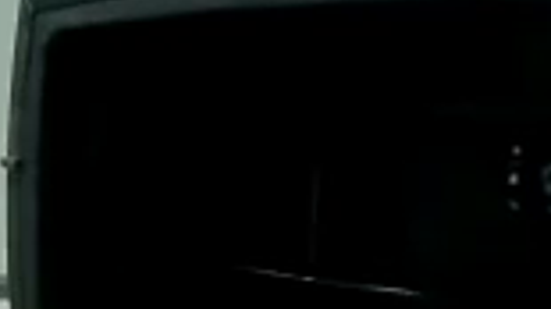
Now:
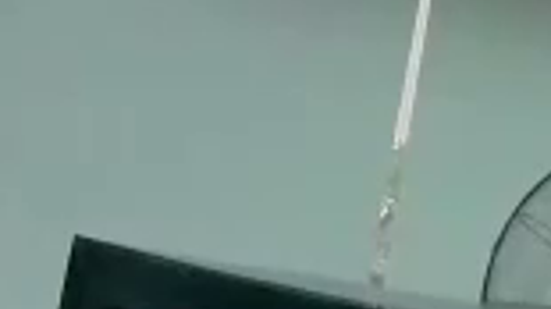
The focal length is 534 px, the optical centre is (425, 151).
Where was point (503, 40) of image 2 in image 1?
out of view
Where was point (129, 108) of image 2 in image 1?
out of view
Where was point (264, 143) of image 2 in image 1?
hidden
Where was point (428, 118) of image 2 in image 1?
out of view
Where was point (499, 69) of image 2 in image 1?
out of view
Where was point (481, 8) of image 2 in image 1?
out of view
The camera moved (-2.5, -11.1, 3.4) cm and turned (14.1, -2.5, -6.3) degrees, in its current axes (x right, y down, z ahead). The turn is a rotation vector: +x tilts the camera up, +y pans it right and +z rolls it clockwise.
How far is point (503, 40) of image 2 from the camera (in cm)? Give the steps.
In image 1: out of view, so can't triangulate
Depth ≈ 234.6 cm
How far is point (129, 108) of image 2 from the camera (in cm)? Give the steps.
In image 1: out of view, so can't triangulate
Depth ≈ 171.4 cm
